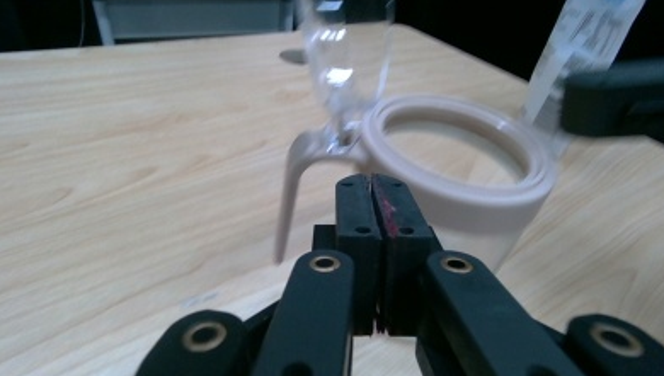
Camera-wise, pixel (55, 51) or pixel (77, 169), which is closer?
Pixel (77, 169)
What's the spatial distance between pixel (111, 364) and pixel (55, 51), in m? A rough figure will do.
0.36 m
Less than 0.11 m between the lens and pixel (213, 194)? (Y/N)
N
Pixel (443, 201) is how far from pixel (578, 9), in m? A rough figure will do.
0.30 m
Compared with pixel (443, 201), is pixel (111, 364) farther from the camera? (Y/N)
Y
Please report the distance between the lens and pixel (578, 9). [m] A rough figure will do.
0.31 m
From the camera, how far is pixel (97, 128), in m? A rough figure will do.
0.28 m
